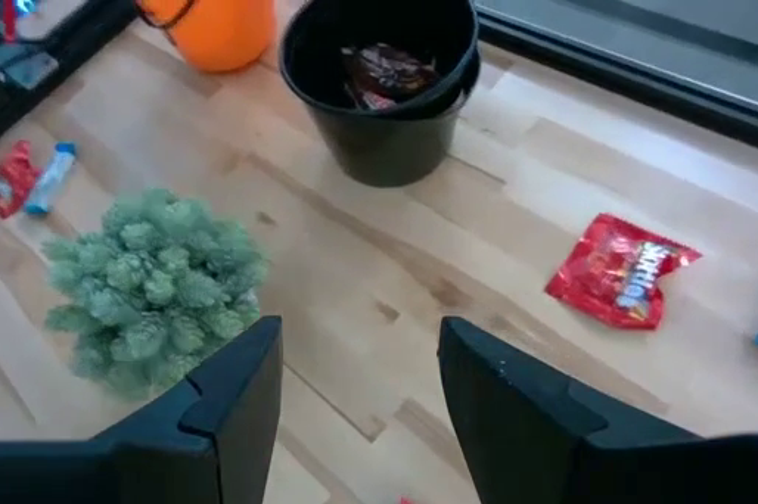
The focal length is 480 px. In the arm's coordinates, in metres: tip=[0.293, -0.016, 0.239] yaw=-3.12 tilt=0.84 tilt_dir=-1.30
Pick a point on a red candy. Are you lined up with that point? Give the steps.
Red candy: at (623, 257)
Where the gripper would land if lowered vertically: (442, 442)
Gap right in the image ~ 0.139 m
Gap up in the image ~ 0.120 m
Image right, in the arm's axes = (cos(yaw), sin(yaw)) = (cos(-3.12), sin(-3.12)) = (-1.000, -0.022)
Image up, in the arm's axes = (-sin(yaw), cos(yaw)) = (0.022, -1.000)
Move = gap right * image right + gap up * image up = 0.139 * (-1.000, -0.022) + 0.120 * (0.022, -1.000) = (-0.136, -0.123) m
Goal = tip + move = (0.293, -0.016) + (-0.136, -0.123) = (0.157, -0.139) m
Length of the move = sqrt((-0.136)**2 + (-0.123)**2) = 0.183 m
Lined up (within 0.02 m)? 0.183 >= 0.02, so no
